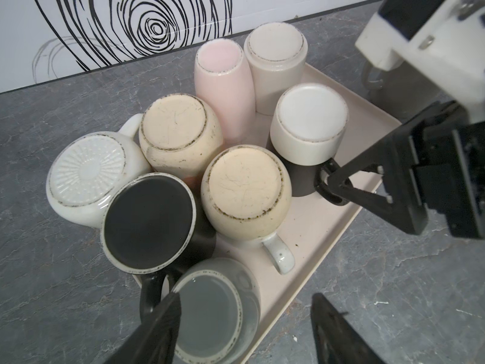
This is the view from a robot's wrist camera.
To push the beige tray at (316, 221) off the nearer of the photo's left and right edges, which side of it do I poke, right or left?
a) left b) right
a) left
Compared with panning right, does panning the camera left carry more or less chance of the beige tray at (316, 221) blocking the middle of the view?
a) more b) less
b) less
